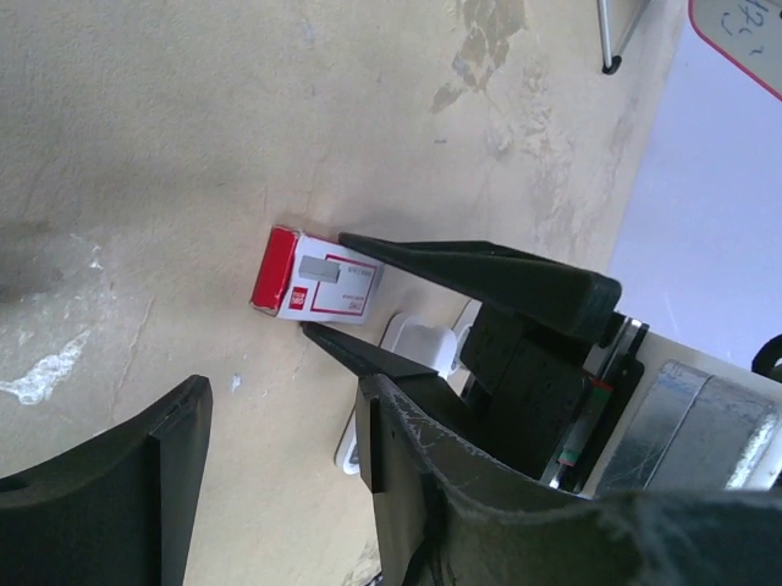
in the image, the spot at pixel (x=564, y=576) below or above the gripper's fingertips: Below.
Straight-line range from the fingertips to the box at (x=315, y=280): 9.1 centimeters.
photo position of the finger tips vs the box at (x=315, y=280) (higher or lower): Lower.
